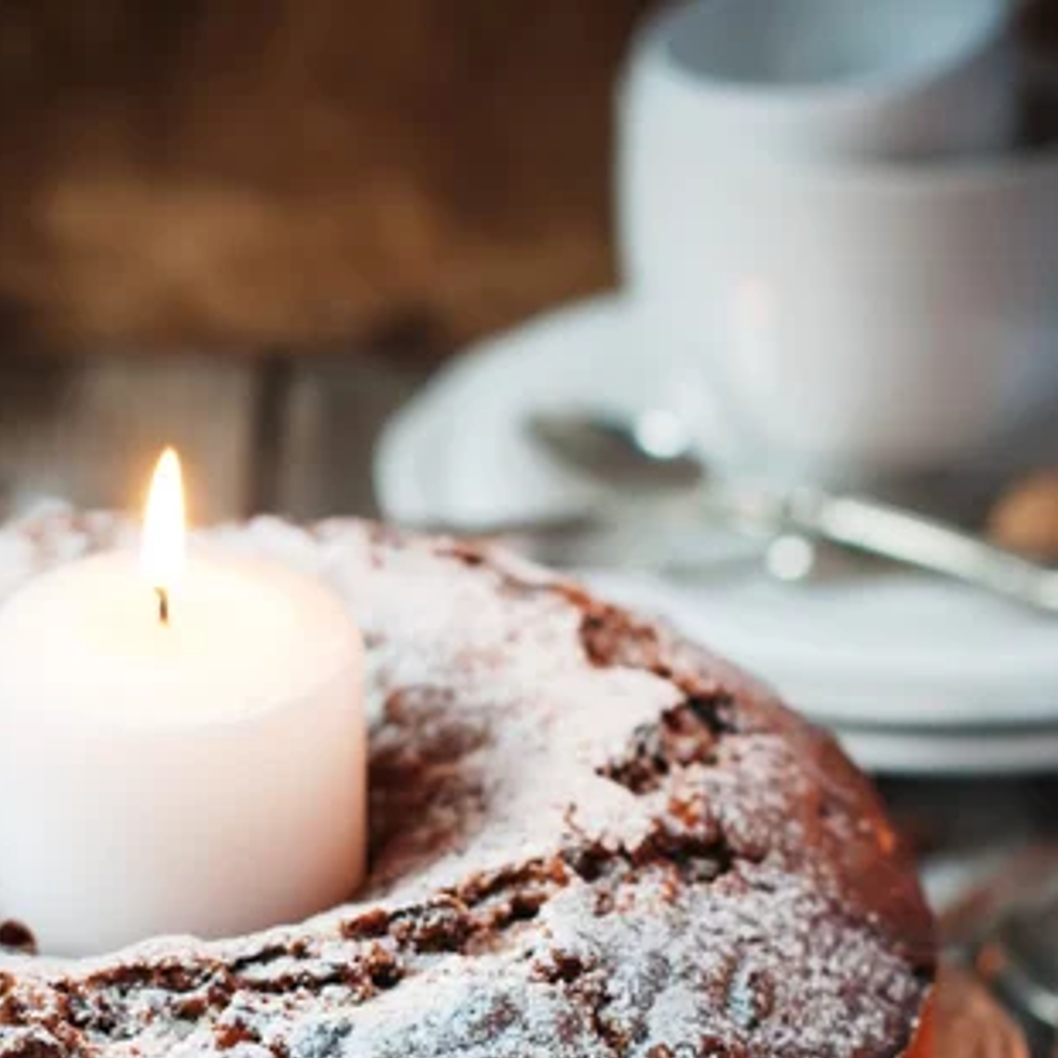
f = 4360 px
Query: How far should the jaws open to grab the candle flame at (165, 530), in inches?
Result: 0.3 inches
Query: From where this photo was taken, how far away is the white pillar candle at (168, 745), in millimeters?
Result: 658 millimeters
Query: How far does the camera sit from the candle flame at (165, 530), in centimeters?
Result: 67.5 centimeters
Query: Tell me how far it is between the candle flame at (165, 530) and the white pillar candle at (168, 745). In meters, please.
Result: 0.038 meters
